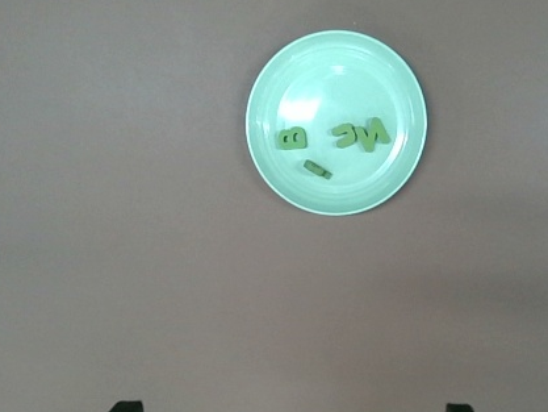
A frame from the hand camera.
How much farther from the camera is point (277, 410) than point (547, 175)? approx. 3.5 inches
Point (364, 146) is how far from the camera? approx. 22.8 inches
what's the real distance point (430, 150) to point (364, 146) approx. 3.0 inches
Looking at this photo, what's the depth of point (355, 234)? approx. 23.6 inches
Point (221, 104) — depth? approx. 23.9 inches
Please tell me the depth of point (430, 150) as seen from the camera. approx. 22.6 inches
